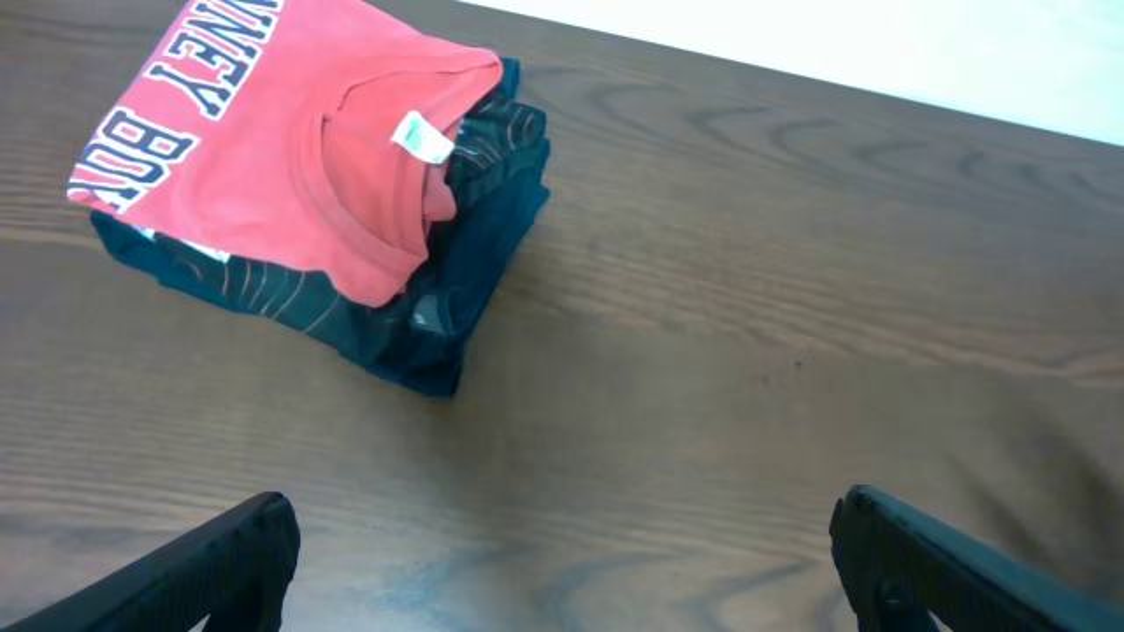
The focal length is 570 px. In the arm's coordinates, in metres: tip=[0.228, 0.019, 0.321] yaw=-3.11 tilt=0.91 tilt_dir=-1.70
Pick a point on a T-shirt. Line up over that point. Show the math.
T-shirt: pixel (264, 143)
Spot straight below the gripper: (462, 564)
Offset right in the image: about -0.147 m
Offset up in the image: about 0.232 m
Image right, in the arm's axes = (cos(yaw), sin(yaw)) = (cos(-3.11), sin(-3.11)) = (-1.000, -0.032)
Image up, in the arm's axes = (-sin(yaw), cos(yaw)) = (0.032, -1.000)
Move = offset right * image right + offset up * image up = -0.147 * (-1.000, -0.032) + 0.232 * (0.032, -1.000) = (0.154, -0.227) m
New position = tip + move = (0.228, 0.019) + (0.154, -0.227) = (0.382, -0.208) m
Distance to move = sqrt(0.154^2 + (-0.227)^2) = 0.274 m
Lined up already (within 0.02 m)? 0.274 >= 0.02, so no
